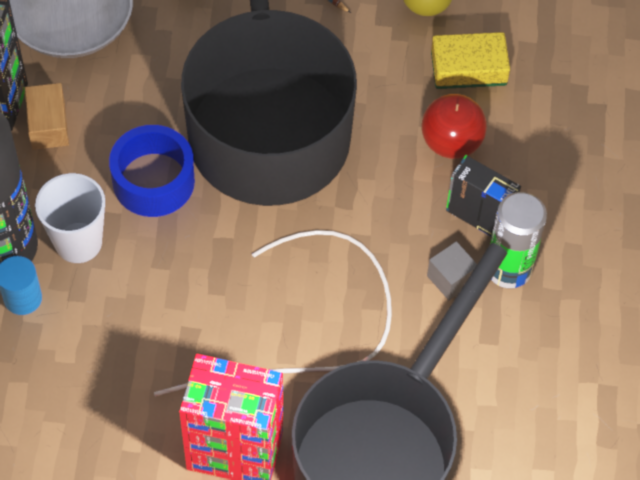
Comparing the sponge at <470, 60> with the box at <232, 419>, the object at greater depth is the sponge.
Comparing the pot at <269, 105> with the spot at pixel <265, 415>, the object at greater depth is the pot at <269, 105>.
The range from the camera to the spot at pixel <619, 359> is 2.0 m.
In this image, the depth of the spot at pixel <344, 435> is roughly 1.9 m.
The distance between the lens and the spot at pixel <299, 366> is 2.0 m.
